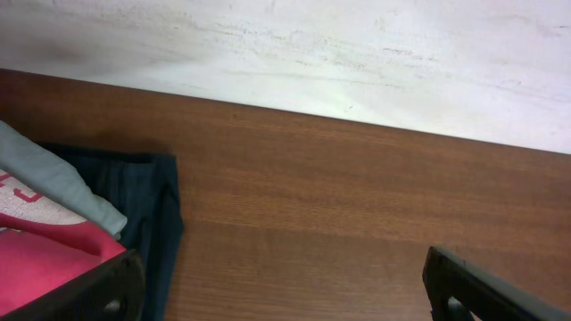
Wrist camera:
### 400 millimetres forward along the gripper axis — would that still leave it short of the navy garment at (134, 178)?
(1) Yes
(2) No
2

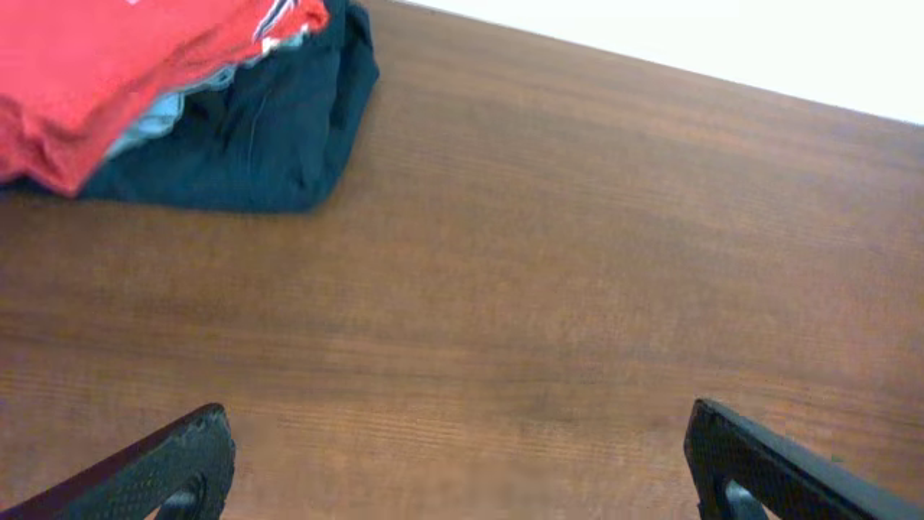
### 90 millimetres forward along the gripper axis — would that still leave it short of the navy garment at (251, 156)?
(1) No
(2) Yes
2

